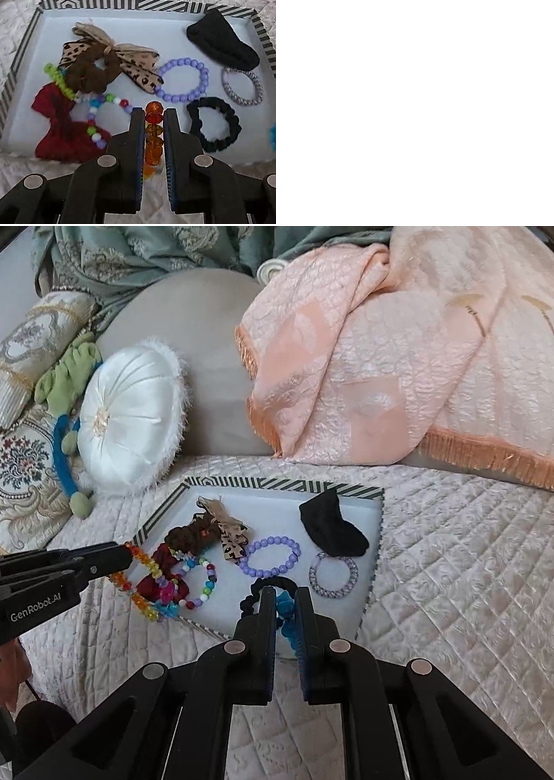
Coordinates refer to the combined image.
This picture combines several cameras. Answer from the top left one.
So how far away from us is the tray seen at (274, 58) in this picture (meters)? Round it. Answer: around 0.27 m
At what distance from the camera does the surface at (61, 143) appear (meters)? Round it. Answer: around 0.23 m
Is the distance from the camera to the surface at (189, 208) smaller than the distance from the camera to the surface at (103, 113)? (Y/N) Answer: Y
